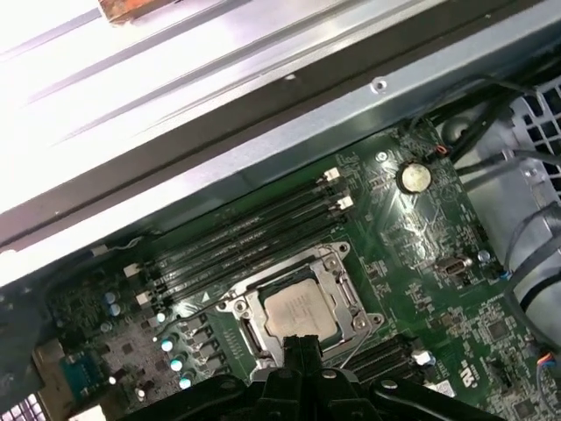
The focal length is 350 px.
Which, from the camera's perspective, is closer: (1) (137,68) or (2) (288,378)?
(2) (288,378)

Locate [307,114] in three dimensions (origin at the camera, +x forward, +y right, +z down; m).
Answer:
(0.096, 0.008, -0.027)

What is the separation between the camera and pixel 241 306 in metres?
0.239

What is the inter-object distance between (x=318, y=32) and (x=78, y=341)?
0.288 m

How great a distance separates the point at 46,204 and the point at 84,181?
1.2 centimetres

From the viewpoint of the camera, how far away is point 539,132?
9.50 inches

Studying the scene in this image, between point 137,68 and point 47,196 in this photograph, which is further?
point 137,68

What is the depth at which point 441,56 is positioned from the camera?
96 millimetres

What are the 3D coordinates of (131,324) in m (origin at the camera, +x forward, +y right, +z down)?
(0.246, -0.105, 0.078)

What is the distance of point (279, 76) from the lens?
0.095 metres

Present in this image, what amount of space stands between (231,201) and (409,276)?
13.6cm

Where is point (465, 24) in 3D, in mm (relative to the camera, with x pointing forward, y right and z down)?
(96, 52, -53)

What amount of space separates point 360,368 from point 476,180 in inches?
6.41

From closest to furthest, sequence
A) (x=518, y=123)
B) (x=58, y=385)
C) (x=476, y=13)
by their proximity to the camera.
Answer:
1. (x=476, y=13)
2. (x=58, y=385)
3. (x=518, y=123)

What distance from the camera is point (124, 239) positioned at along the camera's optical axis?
21.7 cm

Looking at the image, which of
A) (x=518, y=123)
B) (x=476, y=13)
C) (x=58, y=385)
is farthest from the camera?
(x=518, y=123)

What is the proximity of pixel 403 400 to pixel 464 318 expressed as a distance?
0.574 ft

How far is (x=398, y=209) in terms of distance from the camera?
245mm

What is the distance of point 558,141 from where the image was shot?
230 millimetres

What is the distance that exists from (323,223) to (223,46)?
158 mm

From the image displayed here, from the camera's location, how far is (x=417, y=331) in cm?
24.4

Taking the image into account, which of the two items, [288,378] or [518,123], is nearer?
[288,378]

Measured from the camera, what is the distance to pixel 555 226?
0.841 ft
